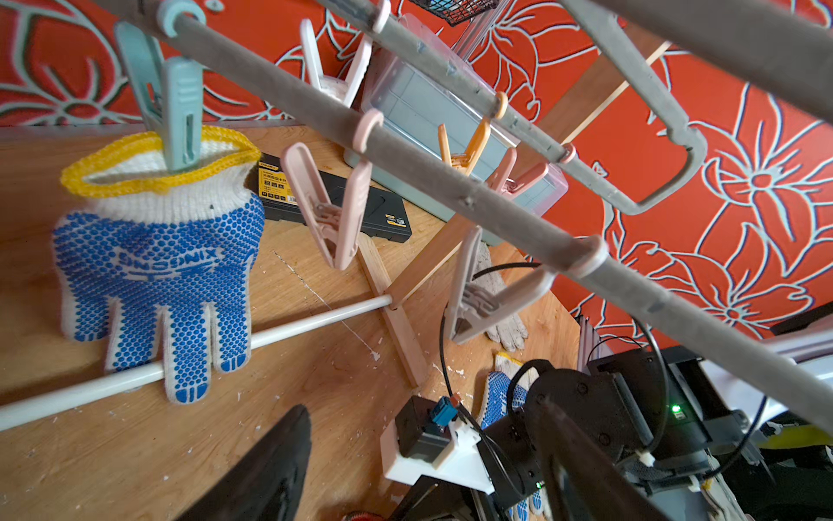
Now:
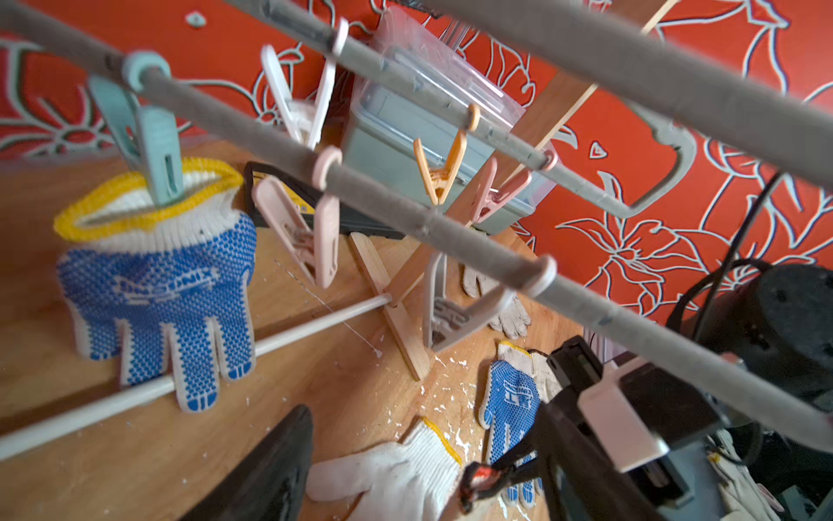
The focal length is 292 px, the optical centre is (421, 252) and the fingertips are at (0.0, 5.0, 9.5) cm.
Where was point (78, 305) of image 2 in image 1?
[70, 277]
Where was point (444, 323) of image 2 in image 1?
[471, 309]
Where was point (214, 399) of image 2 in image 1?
[204, 391]
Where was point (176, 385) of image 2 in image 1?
[165, 373]
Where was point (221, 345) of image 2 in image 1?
[217, 334]
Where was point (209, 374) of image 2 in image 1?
[201, 363]
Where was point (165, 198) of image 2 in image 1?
[180, 163]
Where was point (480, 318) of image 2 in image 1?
[511, 306]
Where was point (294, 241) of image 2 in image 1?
[316, 216]
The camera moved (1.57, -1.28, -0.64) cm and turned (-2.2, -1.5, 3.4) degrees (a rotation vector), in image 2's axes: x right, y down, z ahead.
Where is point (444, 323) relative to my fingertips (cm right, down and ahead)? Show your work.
In image 1: (471, 309)
Lens distortion: small
Corrected for the turn = (471, 309) rotated by (2.2, 1.5, -3.4) degrees = (482, 294)
Disparity in x = 482 - 444 = 38 px
Pixels from centre = 482 - 421 = 61 px
Depth = (focal length · move right - pixels from centre · move ahead) / disparity = (292 · 1.57 - 61 · (-0.64)) / 38 = (458.44 - (-39.04)) / 38 = 497.48 / 38 = 13.1 cm
Right of the camera ≈ 1.0 cm
Down from the camera ≈ 3.0 cm
Offset = (right, down, depth) - fingertips = (1.0, 3.0, 13.1) - (0.0, 5.0, 9.5) = (1.0, -2.0, 3.6) cm
Between the fingers? no
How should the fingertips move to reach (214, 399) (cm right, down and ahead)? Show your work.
In image 1: (204, 391)
Lens distortion: small
Corrected for the turn = (204, 391) rotated by (2.2, 1.5, -3.4) degrees = (227, 387)
Disparity in x = 227 - 214 = 13 px
Pixels from centre = 227 - 421 = -194 px
Depth = (focal length · move right - pixels from centre · move ahead) / disparity = (292 · 1.57 - (-194) · (-0.64)) / 13 = (458.44 - 124.16) / 13 = 334.28 / 13 = 25.7 cm
Right of the camera ≈ -18.3 cm
Down from the camera ≈ 12.1 cm
Offset = (right, down, depth) - fingertips = (-18.3, 12.1, 25.7) - (0.0, 5.0, 9.5) = (-18.3, 7.1, 16.2) cm
Between the fingers? no
